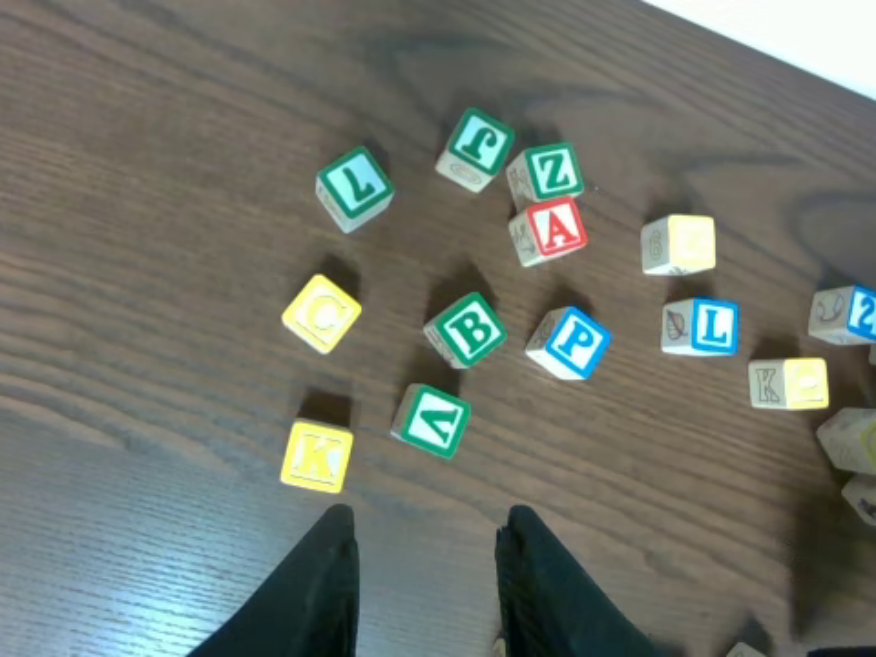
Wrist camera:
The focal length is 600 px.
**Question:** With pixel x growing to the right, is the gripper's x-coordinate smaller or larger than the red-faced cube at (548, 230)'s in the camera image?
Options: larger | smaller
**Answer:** smaller

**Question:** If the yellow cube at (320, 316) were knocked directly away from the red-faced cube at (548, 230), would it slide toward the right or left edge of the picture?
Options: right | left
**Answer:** left

